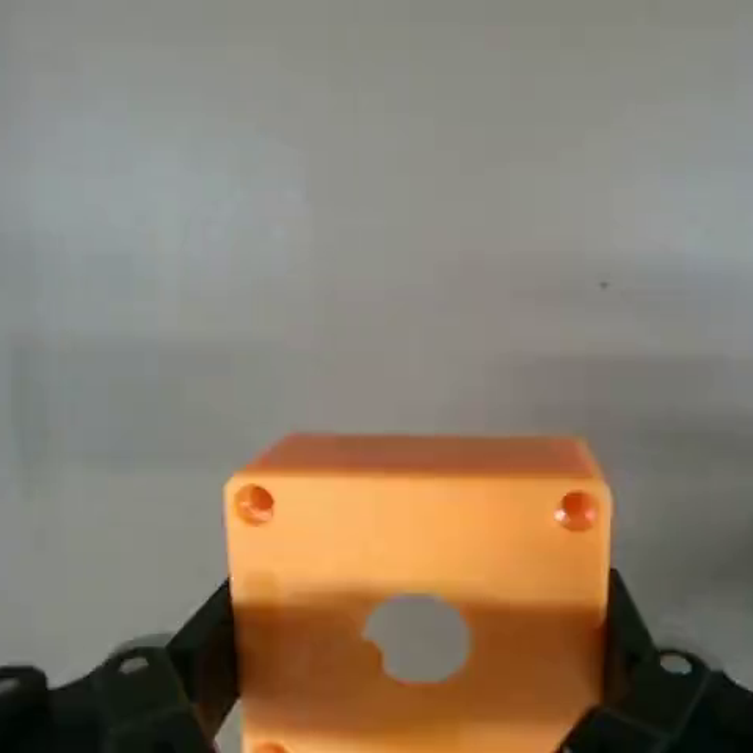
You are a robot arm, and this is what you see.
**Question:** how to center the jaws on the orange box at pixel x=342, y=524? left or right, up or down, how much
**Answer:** Relative to where the gripper currently aims, the orange box at pixel x=342, y=524 lies 0.015 m left and 0.028 m up.

